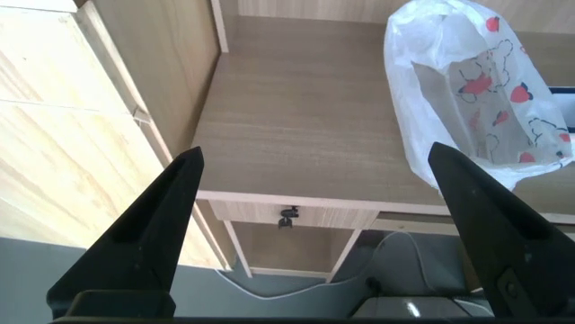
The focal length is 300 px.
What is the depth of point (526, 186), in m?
0.45
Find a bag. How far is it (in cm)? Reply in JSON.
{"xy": [473, 102], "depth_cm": 50.3}
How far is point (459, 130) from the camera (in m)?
0.48
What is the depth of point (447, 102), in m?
0.51
